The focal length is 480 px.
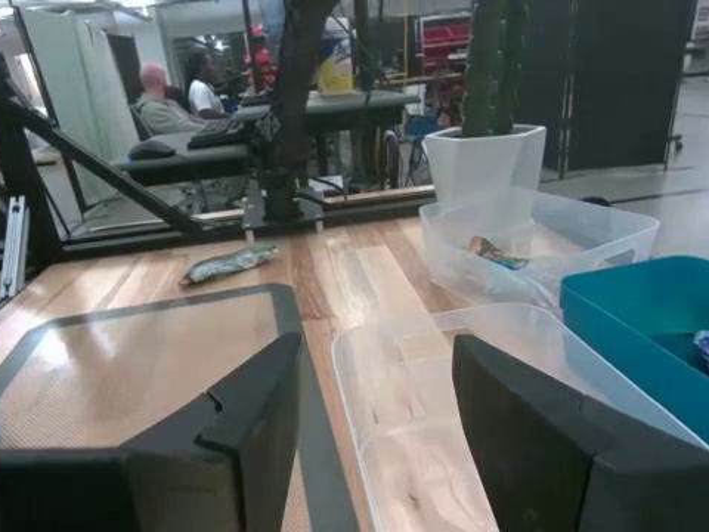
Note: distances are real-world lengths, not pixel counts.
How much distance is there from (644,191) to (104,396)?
146.52 inches

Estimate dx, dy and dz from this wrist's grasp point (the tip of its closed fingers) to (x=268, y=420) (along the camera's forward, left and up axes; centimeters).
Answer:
(-3.8, 1.9, -0.4)

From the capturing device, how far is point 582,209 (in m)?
0.516

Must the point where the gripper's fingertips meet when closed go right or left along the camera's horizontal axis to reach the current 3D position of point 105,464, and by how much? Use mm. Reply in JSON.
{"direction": "left", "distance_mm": 25}

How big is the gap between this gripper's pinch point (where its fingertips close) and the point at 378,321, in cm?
36.6

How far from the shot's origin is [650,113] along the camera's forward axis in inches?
130.76

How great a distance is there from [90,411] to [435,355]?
0.288 metres

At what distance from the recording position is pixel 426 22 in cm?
352.4

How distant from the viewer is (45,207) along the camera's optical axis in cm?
67.4

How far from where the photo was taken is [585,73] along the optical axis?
10.553 ft

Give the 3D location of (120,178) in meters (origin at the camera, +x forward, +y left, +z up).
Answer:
(0.687, 0.343, 0.128)

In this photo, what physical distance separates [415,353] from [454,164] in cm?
26.7

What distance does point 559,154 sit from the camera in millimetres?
3451

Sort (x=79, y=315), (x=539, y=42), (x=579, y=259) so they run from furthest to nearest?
(x=539, y=42) → (x=79, y=315) → (x=579, y=259)

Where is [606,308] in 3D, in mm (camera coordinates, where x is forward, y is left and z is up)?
(395, -204, -34)

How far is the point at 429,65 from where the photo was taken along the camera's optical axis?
3.642 m

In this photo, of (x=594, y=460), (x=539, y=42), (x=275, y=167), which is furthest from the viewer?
(x=539, y=42)

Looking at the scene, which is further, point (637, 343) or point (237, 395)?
point (637, 343)

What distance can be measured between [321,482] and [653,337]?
11.80 inches

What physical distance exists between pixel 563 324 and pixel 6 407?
46.3cm

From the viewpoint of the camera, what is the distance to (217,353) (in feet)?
1.452

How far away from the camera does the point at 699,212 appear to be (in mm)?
2943

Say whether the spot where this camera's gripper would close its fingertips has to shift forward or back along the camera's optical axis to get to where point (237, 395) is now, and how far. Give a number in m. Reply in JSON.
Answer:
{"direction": "back", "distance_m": 0.036}

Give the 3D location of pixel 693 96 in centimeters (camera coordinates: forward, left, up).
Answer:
(502.6, -347.7, 173.7)

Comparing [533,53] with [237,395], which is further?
[533,53]

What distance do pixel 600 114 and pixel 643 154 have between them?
45.4cm

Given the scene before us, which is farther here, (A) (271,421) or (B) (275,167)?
(B) (275,167)
